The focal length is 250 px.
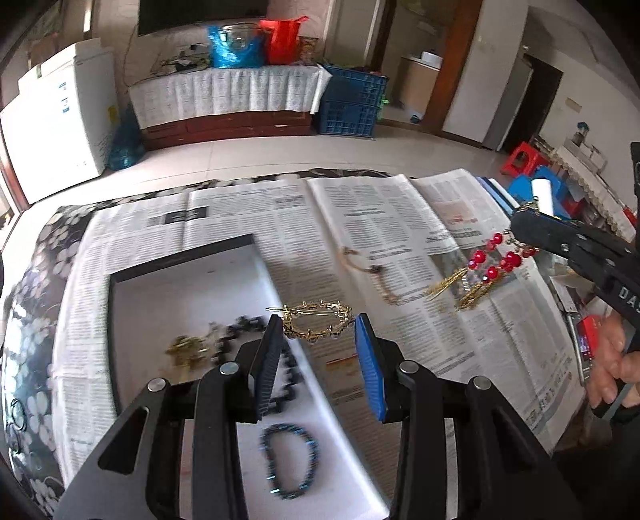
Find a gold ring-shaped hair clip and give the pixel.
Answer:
(317, 320)

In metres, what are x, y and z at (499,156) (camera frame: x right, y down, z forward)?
(2.515, -1.461, 2.460)

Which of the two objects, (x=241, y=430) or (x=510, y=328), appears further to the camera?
(x=510, y=328)

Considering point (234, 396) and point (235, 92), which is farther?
point (235, 92)

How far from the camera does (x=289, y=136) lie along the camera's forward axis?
147.3 centimetres

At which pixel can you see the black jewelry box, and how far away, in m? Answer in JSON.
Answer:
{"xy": [180, 260], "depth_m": 0.223}

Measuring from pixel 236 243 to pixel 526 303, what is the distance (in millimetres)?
436

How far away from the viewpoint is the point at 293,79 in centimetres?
114.4

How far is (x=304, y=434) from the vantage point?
167 mm

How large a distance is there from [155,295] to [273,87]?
4.687 feet

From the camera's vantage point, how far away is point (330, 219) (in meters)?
0.34

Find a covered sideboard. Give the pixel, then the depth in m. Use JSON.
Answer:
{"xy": [227, 100], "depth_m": 1.156}

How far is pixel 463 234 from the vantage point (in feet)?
1.21

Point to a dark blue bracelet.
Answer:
(289,459)

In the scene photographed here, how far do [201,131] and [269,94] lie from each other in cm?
48.2

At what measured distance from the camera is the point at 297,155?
132.5 centimetres

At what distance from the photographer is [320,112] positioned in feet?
4.71

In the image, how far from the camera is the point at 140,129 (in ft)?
3.59

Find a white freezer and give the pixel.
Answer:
(52,132)

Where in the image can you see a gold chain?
(185,346)

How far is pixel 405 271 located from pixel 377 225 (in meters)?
0.08

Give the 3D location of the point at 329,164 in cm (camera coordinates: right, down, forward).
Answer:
(6.9, -55.8, 131.8)

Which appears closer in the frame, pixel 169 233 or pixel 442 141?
pixel 169 233
